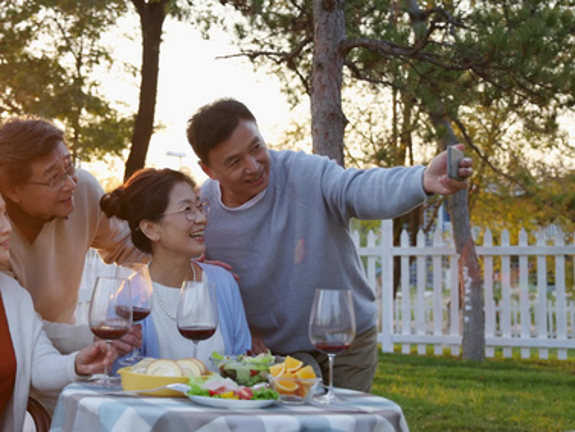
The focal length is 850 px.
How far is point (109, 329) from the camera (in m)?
2.451
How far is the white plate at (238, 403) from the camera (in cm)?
210.4
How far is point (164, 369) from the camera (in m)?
2.385
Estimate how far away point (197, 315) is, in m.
2.443
